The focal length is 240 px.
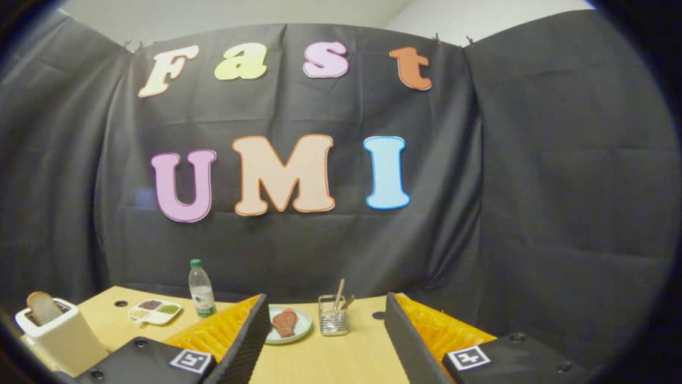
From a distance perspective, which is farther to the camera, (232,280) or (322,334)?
(232,280)

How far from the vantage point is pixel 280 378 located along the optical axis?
0.356m

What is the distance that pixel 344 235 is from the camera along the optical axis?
91.0 cm

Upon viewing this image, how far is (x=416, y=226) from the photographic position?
2.991ft

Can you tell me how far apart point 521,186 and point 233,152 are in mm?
1125

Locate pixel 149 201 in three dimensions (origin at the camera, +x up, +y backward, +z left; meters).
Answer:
(-0.035, -0.809, 0.806)

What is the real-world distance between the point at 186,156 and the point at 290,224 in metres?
0.530

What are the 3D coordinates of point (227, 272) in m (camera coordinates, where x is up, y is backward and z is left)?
(-0.366, -0.856, 0.452)

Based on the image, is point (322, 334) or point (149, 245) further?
point (149, 245)

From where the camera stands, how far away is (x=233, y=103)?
0.858m

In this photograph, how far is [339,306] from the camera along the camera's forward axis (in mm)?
641

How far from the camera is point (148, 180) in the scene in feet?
2.664

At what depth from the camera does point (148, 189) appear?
811mm

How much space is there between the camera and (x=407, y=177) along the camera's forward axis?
0.952m

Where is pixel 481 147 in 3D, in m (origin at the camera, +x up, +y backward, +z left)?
(0.239, -0.967, -0.633)

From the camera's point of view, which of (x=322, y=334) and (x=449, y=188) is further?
(x=449, y=188)

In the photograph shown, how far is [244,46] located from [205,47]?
0.207 meters

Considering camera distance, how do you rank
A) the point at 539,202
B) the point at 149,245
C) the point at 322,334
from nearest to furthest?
the point at 322,334
the point at 539,202
the point at 149,245

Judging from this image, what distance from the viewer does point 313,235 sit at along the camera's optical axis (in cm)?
89.7

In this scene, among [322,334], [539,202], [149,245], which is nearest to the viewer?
[322,334]

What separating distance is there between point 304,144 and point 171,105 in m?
0.645

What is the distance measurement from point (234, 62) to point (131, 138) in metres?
0.602

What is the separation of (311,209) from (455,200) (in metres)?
0.595
